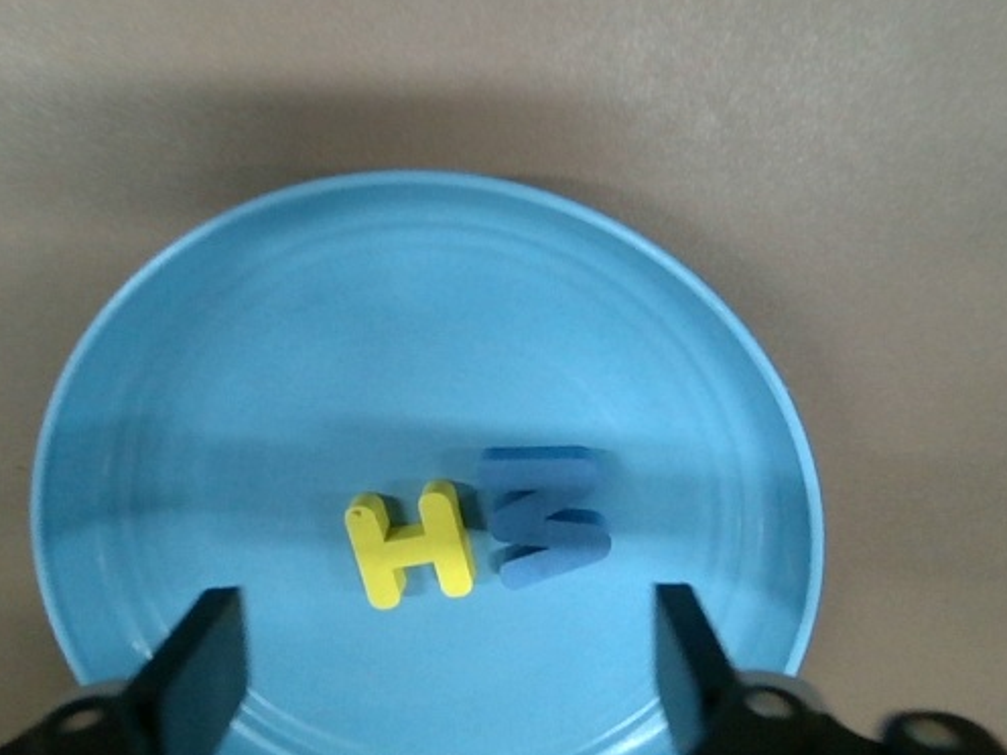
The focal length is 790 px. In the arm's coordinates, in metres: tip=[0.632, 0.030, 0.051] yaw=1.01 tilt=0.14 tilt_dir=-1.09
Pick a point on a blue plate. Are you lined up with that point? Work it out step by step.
Blue plate: at (356, 333)
Spot straight below the gripper: (472, 496)
Error right in the image ≈ -0.029 m
Error up in the image ≈ 0.046 m
Image right, in the arm's axes = (cos(yaw), sin(yaw)) = (cos(1.01), sin(1.01)) = (0.532, 0.847)
Image up, in the arm's axes = (-sin(yaw), cos(yaw)) = (-0.847, 0.532)
Move = error right × image right + error up × image up = -0.029 × (0.532, 0.847) + 0.046 × (-0.847, 0.532) = (-0.054, 0.000) m
New position = tip + move = (0.632, 0.030) + (-0.054, 0.000) = (0.578, 0.030) m
Length of the move = √((-0.054)² + 0.000²) = 0.054 m
Lined up (within 0.02 m)? 0.054 ≥ 0.02, so no
